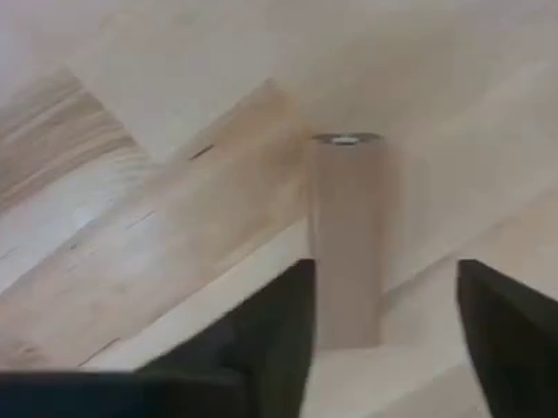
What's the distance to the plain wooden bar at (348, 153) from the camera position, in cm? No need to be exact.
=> 14
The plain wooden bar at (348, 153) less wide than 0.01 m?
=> no
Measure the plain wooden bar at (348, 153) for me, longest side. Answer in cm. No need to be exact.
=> 8
